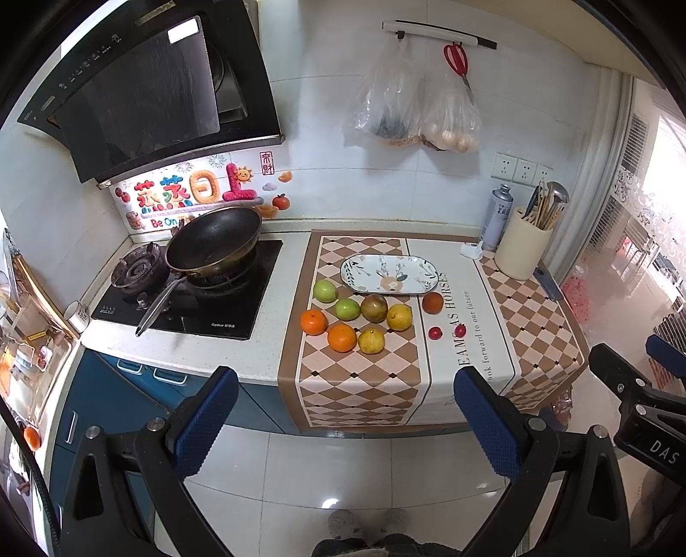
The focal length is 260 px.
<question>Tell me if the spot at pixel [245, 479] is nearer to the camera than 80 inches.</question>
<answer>Yes</answer>
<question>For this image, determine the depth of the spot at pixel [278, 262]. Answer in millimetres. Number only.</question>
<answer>794</answer>
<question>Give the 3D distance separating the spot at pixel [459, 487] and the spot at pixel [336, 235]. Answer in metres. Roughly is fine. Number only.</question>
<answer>1.25</answer>
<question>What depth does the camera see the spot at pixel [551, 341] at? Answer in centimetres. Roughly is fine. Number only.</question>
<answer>56</answer>
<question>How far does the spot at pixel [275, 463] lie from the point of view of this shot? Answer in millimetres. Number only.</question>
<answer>1005</answer>
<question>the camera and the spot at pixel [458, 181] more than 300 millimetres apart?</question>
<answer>Yes</answer>
